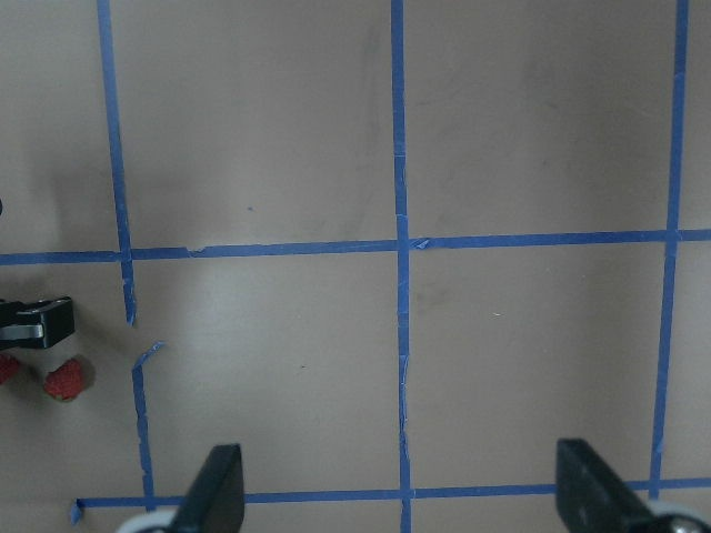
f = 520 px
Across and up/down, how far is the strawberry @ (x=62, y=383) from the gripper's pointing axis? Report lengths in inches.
Left by 10.6 in and down by 2.8 in.
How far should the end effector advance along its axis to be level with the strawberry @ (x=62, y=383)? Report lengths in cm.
Roughly 27.5 cm.
